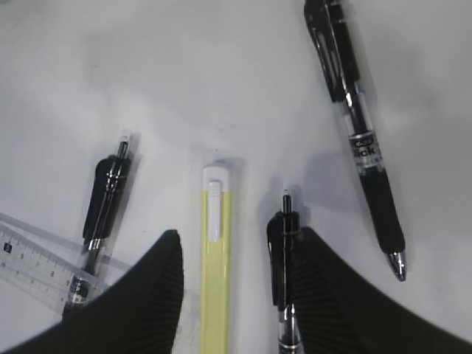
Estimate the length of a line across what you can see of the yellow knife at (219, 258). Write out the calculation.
Physical size ≈ 1.4 cm
Opposite edges: (202, 258), (231, 258)
Size in the image = 231 - 202 = 29 px
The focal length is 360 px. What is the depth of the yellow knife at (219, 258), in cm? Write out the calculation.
Distance = focal length × physical size / size in the image = 360 × 1.4 / 29 = 17.4 cm
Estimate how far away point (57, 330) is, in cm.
6.7
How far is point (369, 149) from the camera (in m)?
0.162
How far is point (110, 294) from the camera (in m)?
0.080
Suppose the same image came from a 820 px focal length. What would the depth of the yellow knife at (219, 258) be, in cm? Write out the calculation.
Distance = focal length × physical size / size in the image = 820 × 1.4 / 29 = 39.6 cm
